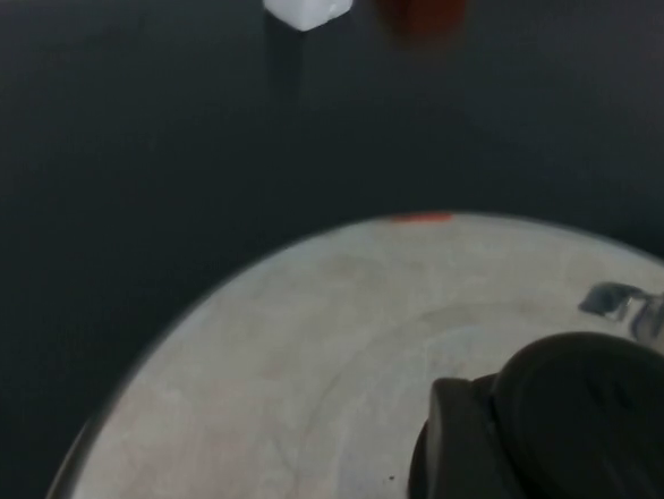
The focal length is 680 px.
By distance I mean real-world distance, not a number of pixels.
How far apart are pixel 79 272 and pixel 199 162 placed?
2.82 inches

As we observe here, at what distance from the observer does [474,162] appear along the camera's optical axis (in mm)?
294

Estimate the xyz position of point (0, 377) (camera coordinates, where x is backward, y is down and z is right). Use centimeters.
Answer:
(-20.6, 3.9, -10.1)

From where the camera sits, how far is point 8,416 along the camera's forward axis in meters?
0.197

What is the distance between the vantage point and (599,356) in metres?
0.123

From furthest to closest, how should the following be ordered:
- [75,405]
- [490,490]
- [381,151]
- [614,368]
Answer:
[381,151]
[75,405]
[614,368]
[490,490]

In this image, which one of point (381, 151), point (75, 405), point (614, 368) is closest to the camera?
point (614, 368)

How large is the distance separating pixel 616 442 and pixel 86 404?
148mm

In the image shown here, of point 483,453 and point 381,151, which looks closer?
point 483,453

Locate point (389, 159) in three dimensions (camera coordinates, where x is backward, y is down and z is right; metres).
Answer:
(-0.292, -0.038, 0.024)

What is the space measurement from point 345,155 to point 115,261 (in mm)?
106

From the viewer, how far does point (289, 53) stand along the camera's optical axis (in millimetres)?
348

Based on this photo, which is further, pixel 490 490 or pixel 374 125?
pixel 374 125

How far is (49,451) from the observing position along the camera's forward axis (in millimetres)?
190

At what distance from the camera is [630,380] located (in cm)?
12.0

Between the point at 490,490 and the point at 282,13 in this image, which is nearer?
the point at 490,490

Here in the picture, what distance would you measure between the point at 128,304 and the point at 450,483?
169mm

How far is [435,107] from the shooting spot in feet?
1.059

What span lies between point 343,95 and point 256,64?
0.160 ft

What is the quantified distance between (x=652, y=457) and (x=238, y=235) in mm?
171

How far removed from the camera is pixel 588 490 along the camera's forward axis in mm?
104

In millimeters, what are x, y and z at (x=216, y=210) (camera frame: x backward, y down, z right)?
(-263, -15, -44)

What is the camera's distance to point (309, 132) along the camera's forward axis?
0.302 metres
